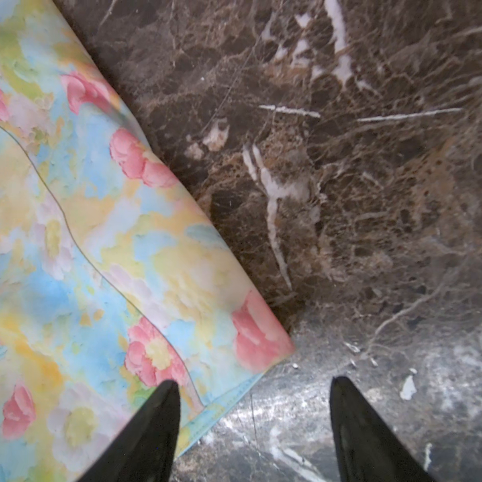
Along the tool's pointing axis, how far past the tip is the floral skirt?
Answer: 0.078 m
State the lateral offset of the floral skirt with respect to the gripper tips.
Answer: left 0.125 m
